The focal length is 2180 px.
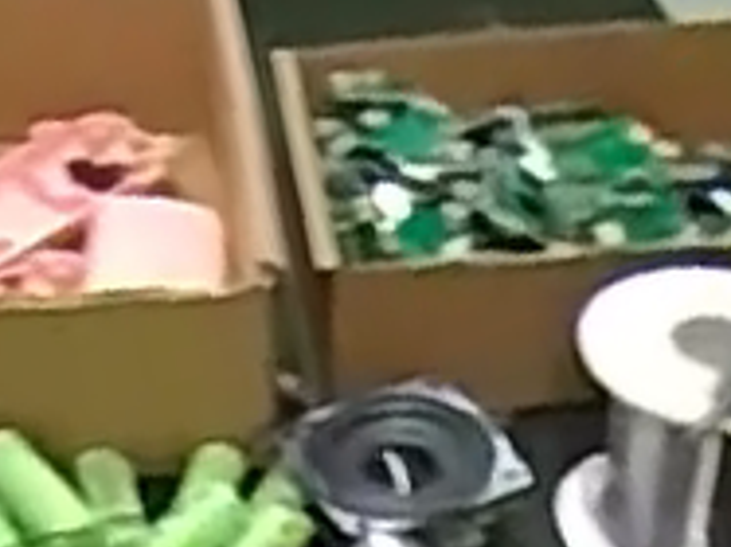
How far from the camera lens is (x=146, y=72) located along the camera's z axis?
0.742 meters

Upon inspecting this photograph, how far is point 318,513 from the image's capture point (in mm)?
546

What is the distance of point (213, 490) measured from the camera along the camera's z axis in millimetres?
549

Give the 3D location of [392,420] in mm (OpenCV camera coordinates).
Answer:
(7, 38, 576)

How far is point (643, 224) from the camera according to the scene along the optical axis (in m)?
0.657

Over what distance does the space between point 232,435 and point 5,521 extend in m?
0.068

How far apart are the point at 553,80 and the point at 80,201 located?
0.509ft

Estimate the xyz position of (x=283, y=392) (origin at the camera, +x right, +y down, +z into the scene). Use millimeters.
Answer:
(-23, 34, 615)

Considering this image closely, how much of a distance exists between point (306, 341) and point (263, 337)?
23 mm

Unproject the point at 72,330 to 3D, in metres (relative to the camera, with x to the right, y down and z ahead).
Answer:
(-0.075, 0.015, 0.559)

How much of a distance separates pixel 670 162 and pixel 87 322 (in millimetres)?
210

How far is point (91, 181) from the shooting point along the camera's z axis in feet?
2.365

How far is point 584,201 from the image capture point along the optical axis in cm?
66.3

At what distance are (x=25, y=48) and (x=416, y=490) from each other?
0.801 ft

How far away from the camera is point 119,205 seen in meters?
0.681

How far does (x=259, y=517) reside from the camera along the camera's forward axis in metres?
0.545

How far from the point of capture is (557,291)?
587mm
